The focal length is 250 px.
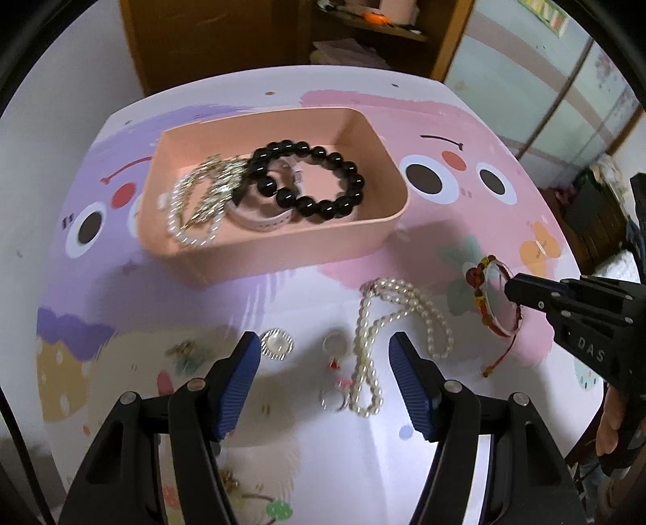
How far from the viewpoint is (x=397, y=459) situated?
125 millimetres

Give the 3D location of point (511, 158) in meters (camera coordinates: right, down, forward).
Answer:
(0.307, -0.186, 0.280)

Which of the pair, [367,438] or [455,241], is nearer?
[367,438]

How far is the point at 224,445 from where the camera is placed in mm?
120

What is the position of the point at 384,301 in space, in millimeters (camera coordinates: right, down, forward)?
(44, 19, 168)

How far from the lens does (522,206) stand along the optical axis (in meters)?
0.234

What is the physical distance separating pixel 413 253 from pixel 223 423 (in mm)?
172

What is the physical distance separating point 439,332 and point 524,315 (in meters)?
0.106

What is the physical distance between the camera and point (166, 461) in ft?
0.353

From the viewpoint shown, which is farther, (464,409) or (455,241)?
(455,241)

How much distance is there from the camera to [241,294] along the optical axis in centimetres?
16.1

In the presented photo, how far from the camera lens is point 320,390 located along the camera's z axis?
0.142 metres

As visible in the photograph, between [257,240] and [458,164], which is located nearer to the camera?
[257,240]

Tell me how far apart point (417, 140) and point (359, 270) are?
0.195m

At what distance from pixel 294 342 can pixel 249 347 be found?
0.175ft

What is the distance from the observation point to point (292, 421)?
132 millimetres

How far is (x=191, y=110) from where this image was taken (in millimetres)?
247

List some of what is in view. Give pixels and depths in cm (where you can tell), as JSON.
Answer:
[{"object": "round brooch", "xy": [277, 343], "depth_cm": 15.0}, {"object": "pink tray", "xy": [282, 250], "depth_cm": 14.3}, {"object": "small flower earring", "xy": [186, 351], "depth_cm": 14.1}, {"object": "pearl necklace", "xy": [372, 335]}, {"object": "black bead bracelet", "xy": [323, 186]}, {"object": "wooden cabinet", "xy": [226, 36]}]
